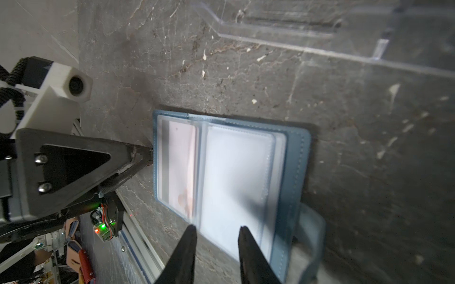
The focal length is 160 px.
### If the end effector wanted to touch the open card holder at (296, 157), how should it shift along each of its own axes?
right by 4.5 centimetres, then up by 4.0 centimetres, then forward by 1.4 centimetres

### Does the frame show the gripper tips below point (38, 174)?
yes

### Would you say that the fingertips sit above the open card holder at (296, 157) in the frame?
no

